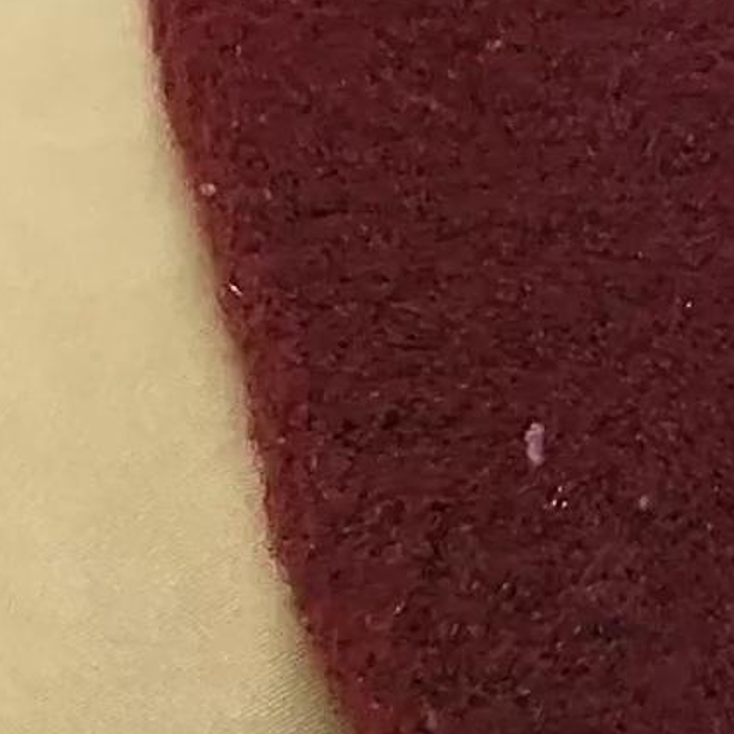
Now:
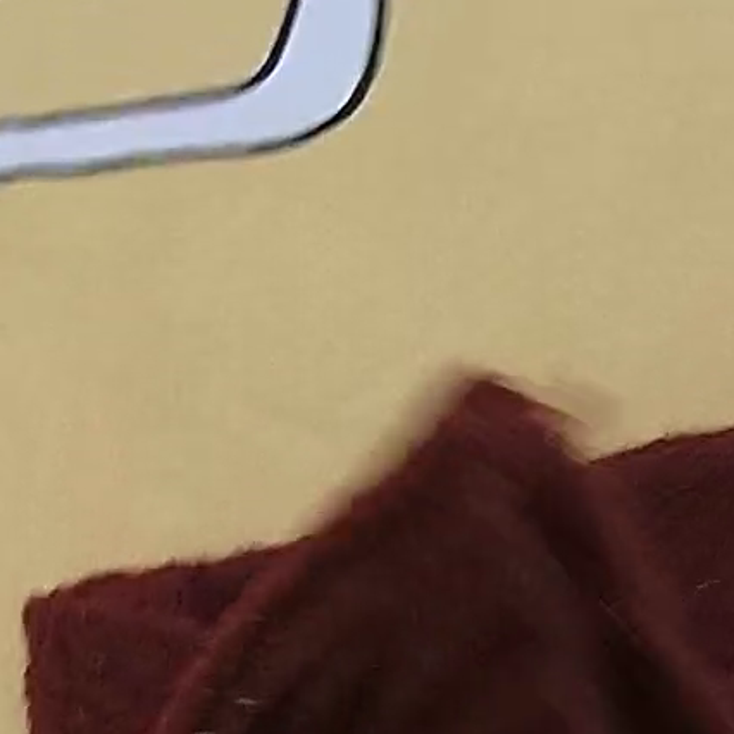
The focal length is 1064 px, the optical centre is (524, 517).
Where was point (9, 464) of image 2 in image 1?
out of view
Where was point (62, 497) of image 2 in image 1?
out of view
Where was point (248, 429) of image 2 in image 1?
out of view
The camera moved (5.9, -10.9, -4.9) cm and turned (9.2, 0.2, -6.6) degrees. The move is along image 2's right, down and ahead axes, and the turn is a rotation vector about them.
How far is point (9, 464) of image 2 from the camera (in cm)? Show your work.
In image 1: out of view, so can't triangulate
Estimated depth ≈ 24.2 cm
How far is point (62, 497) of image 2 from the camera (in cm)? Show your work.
In image 1: out of view, so can't triangulate
Estimated depth ≈ 23.9 cm
